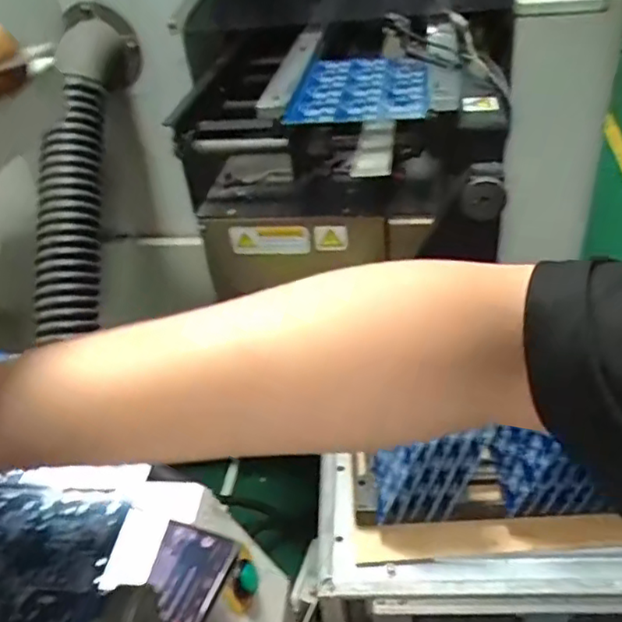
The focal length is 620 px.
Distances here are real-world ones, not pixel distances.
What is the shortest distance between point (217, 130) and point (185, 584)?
0.59m

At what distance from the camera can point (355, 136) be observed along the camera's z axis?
70.4 centimetres

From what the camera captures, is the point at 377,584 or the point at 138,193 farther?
the point at 138,193

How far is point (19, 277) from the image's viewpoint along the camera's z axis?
84.7 cm

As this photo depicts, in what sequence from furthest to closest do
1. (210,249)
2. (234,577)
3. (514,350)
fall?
(210,249) > (234,577) > (514,350)

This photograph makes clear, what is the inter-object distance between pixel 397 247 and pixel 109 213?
0.59m

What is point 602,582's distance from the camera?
57.2 centimetres

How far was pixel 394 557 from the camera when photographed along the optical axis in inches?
24.34

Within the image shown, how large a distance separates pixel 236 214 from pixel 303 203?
98 millimetres

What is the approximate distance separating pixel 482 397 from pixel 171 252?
2.871 feet

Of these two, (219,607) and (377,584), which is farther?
(377,584)

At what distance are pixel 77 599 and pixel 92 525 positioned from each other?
0.106 ft

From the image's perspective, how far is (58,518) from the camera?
0.28 meters

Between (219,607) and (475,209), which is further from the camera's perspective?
(475,209)

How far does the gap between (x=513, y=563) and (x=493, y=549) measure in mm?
22

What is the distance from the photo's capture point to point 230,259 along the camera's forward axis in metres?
0.84

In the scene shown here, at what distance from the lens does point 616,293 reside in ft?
0.82

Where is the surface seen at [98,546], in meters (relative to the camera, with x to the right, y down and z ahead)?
(-0.093, 0.104, 0.272)

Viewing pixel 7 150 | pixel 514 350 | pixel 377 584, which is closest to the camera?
pixel 7 150

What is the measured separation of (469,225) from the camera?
0.72 metres

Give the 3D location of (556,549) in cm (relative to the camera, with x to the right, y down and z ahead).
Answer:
(23.8, 23.1, 60.1)

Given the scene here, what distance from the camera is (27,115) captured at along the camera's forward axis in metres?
0.22

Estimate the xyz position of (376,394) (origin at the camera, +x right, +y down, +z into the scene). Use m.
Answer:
(0.027, 0.035, 0.258)
